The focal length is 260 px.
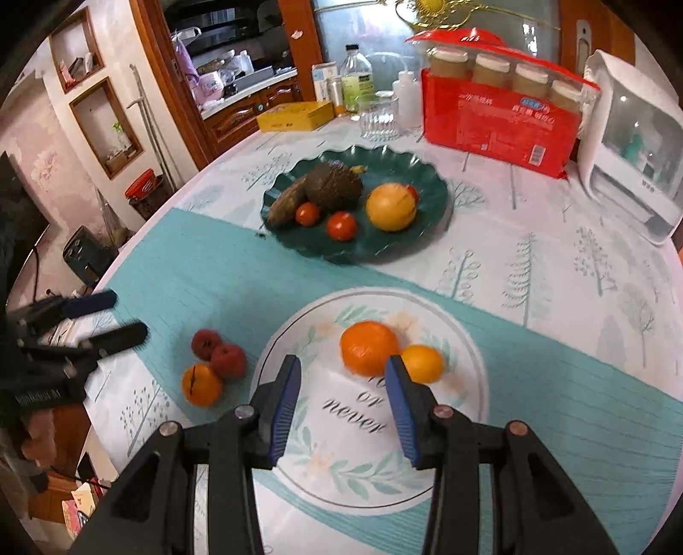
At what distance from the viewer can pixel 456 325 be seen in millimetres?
222

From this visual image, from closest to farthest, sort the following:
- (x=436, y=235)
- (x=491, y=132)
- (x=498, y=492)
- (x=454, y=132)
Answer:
1. (x=498, y=492)
2. (x=436, y=235)
3. (x=491, y=132)
4. (x=454, y=132)

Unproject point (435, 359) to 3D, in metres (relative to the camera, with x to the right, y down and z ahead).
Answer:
(0.070, 0.049, 0.183)

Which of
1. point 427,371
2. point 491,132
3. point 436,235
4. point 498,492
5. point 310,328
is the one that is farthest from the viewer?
point 491,132

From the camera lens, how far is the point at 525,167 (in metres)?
0.35

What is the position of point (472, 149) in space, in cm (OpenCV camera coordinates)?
(23.5, -26.1, 37.7)

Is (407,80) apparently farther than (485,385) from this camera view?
Yes

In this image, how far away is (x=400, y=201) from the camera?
0.824 ft

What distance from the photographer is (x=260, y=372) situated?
0.738ft

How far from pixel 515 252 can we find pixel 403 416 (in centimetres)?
26.6

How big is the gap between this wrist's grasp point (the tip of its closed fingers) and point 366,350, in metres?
0.06

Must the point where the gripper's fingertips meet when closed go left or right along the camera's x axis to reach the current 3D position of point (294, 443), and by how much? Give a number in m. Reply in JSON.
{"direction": "left", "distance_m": 0.040}

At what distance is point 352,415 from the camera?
0.19 metres

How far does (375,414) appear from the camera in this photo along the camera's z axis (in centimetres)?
19.1

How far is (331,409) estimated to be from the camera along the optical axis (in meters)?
0.20

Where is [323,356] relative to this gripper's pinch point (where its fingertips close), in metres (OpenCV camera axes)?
(-0.018, 0.019, 0.096)

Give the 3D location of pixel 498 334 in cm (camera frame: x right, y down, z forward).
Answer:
(14.5, 3.7, 21.0)

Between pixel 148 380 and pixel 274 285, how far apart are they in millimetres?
194

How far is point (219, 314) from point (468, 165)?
433 mm

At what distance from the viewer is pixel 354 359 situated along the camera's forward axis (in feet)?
0.62

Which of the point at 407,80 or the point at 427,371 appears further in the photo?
the point at 407,80

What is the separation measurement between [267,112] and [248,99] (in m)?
0.99

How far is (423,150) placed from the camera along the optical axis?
402mm

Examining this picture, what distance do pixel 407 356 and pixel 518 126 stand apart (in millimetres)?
412

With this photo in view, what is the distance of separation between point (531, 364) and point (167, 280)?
0.45 metres

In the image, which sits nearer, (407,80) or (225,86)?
(407,80)

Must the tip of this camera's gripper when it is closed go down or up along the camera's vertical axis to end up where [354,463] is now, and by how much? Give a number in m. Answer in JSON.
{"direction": "down", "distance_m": 0.095}
